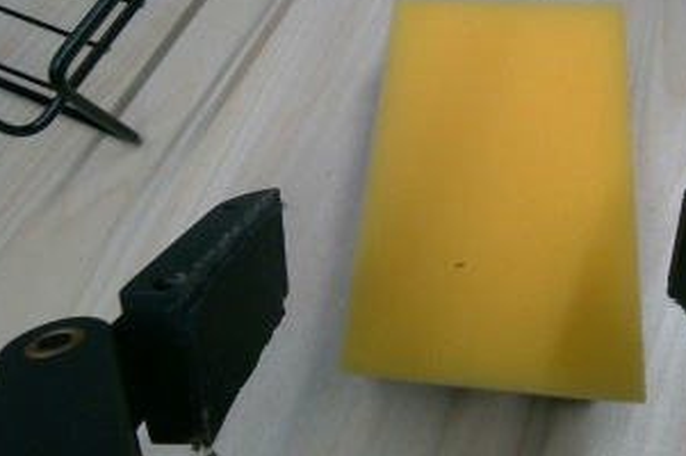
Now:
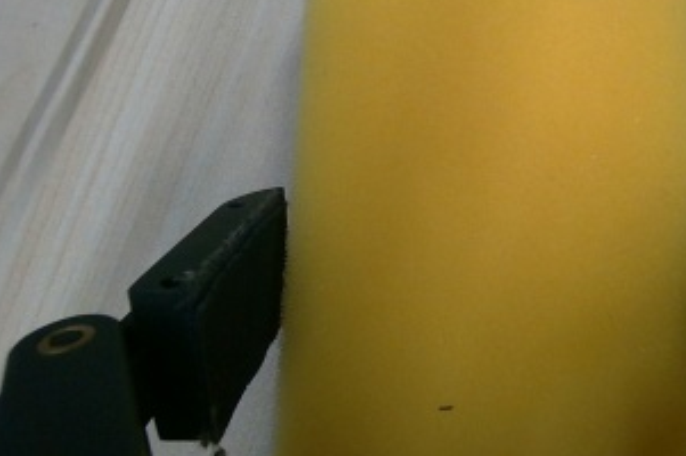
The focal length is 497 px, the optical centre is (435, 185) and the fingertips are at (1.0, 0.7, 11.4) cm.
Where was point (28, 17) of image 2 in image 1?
[195, 55]
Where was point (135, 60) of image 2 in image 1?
[262, 84]
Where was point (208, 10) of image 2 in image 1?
[313, 55]
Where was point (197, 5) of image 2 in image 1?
[306, 52]
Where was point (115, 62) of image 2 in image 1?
[248, 85]
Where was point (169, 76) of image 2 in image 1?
[283, 95]
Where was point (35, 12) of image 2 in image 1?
[200, 53]
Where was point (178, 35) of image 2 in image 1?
[292, 69]
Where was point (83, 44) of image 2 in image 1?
[228, 73]
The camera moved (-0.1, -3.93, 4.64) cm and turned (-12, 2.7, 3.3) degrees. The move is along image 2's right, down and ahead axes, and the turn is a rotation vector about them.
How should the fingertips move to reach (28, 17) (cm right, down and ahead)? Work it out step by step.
Match in image 1: (195, 55)
Lens distortion: small
Corrected for the turn = (195, 55) rotated by (12, -2.7, -3.3) degrees = (133, -53)
Shift in x = 133 - 28 = 105 px
Pixels from centre = 133 - 435 = -302 px
Depth = (focal length * move right - pixels from centre * move ahead) / shift = (497 * (-0.1) - (-302) * 4.64) / 105 = (-49.7 - (-1401.28)) / 105 = 1351.58 / 105 = 12.9 cm
Right of the camera = (x - centre x) * depth / focal length = (28 - 435) * 12.9 / 497 = -10.6 cm
Down from the camera = (y - centre y) * depth / focal length = (17 - 185) * 12.9 / 497 = -4.4 cm
From the fingertips = (right, down, depth) - fingertips = (-10.6, -4.4, 12.9) - (1.0, 0.7, 11.4) = (-11.6, -5.1, 1.5) cm
Between the fingers? no
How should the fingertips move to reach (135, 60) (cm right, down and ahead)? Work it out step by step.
Match in image 1: (262, 84)
Lens distortion: small
Corrected for the turn = (262, 84) rotated by (12, -2.7, -3.3) degrees = (213, -22)
Shift in y = -22 - 60 = -82 px
Pixels from centre = -22 - 185 = -207 px
Depth = (focal length * move down - pixels from centre * move ahead) / shift = (497 * (-3.93) - (-207) * 4.64) / (-82) = (-1953.21 - (-960.48)) / (-82) = -992.73 / (-82) = 12.1 cm
Right of the camera = (x - centre x) * depth / focal length = (135 - 435) * 12.1 / 497 = -7.3 cm
Down from the camera = (y - centre y) * depth / focal length = (60 - 185) * 12.1 / 497 = -3.0 cm
From the fingertips = (right, down, depth) - fingertips = (-7.3, -3.0, 12.1) - (1.0, 0.7, 11.4) = (-8.3, -3.7, 0.7) cm
Between the fingers? no
